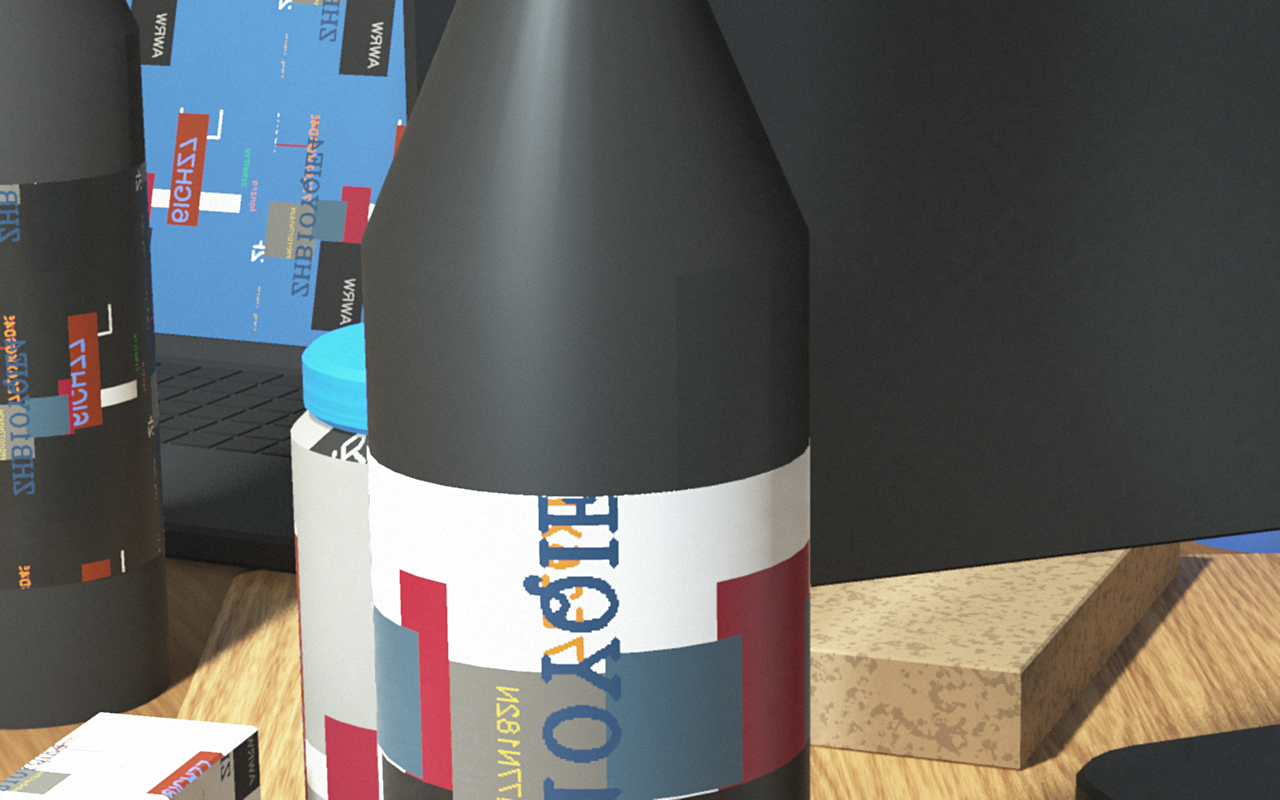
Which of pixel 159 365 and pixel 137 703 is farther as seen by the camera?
pixel 159 365

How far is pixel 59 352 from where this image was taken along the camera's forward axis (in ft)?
2.74

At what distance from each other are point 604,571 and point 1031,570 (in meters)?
0.41

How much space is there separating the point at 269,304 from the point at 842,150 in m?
0.63

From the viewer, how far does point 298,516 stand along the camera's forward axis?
732 mm

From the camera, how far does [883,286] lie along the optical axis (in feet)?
2.13

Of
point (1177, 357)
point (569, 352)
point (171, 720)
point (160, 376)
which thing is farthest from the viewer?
point (160, 376)

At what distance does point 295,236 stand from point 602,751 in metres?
0.75

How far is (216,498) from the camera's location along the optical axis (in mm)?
1043

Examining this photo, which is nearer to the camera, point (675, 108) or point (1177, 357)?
point (675, 108)

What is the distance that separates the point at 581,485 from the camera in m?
0.50

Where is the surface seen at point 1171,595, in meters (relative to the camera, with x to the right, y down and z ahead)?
(0.163, 0.060, 0.961)

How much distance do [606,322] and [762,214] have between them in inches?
1.35

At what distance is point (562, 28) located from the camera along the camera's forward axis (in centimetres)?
50.1

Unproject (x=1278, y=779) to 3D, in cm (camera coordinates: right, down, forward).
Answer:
(15.8, 9.4, 77.3)

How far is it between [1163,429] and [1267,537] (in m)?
0.34

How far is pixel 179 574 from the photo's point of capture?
3.282 feet

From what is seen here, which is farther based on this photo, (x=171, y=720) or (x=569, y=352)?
(x=171, y=720)

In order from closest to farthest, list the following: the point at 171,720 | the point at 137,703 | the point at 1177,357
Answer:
the point at 1177,357
the point at 171,720
the point at 137,703

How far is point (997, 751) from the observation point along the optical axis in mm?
811

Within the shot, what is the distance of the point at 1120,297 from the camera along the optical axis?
2.197ft

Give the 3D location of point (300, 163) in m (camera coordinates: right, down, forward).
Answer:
(-0.135, -0.094, 1.243)

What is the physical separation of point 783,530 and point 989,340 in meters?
0.15
